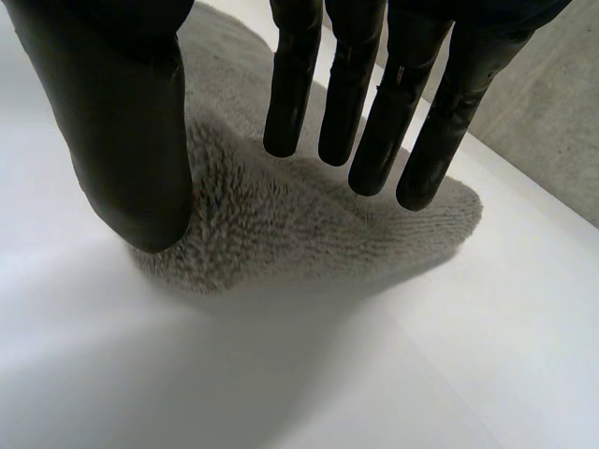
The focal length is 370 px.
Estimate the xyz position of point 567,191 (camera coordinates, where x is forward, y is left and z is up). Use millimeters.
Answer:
(563, -419, 47)

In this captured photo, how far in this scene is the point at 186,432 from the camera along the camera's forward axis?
16.5cm

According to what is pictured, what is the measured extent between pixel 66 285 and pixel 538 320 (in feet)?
1.158

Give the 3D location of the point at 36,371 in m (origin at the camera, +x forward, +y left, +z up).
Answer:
(0.164, 0.117, -0.068)

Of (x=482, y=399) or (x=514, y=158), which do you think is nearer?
(x=482, y=399)

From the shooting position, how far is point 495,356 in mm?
264

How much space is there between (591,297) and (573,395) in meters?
0.154

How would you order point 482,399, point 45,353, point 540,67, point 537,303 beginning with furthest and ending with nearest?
point 540,67 → point 537,303 → point 482,399 → point 45,353

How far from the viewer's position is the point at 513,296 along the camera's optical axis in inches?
12.65

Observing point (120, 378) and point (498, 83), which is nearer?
point (120, 378)

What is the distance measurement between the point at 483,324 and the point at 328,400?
153 millimetres

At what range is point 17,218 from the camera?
8.30 inches

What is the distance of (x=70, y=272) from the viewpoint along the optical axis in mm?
198

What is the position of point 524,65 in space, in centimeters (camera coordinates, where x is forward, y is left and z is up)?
(58.2, -36.4, 24.8)

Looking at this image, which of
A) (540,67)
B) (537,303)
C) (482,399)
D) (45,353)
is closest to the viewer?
(45,353)

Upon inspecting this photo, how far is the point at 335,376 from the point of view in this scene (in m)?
0.210

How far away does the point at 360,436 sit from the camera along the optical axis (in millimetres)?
191

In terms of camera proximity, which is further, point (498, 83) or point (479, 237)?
point (498, 83)

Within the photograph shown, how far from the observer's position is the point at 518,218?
1.453 feet

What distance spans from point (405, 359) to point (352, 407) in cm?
5.3

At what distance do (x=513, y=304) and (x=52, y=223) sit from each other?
1.153 feet

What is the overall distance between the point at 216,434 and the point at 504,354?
215 millimetres

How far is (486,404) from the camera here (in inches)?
9.21
